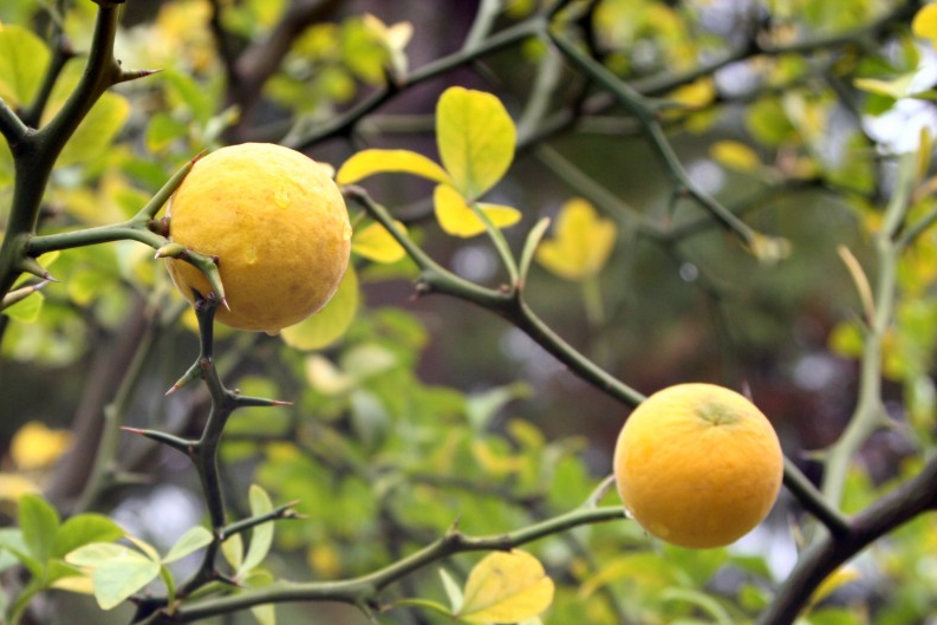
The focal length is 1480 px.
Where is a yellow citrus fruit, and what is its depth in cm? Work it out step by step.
Pixel: (262, 233)
Edge pixels: (216, 150), (308, 314)
Apparent size = √((308 − 216)² + (314 − 150)²) = 188 px
Physical size ≈ 3.8 cm
Depth = focal length × physical size / apparent size = 1480 × 3.8 / 188 = 29.9 cm
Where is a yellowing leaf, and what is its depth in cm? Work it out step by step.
Pixel: (474, 140)
Edge pixels: (464, 89), (482, 194)
Apparent size = √((482 − 464)² + (194 − 89)²) = 107 px
Physical size ≈ 2.8 cm
Depth = focal length × physical size / apparent size = 1480 × 2.8 / 107 = 38.7 cm
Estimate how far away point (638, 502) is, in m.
0.350
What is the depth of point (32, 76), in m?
0.461
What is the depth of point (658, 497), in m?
0.346
